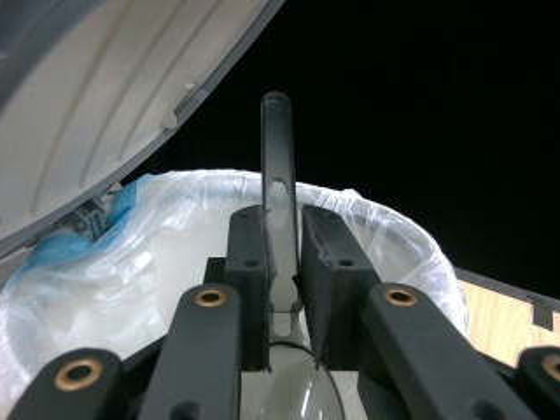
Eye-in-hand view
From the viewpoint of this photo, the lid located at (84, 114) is fifteen centimetres away.
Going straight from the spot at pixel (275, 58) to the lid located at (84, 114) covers sixty-seven centimetres.
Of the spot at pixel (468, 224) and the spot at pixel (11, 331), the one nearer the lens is the spot at pixel (11, 331).
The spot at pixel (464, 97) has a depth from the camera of sixty-three centimetres.
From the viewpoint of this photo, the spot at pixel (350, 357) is eight centimetres away.
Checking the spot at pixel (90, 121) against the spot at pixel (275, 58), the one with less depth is the spot at pixel (90, 121).
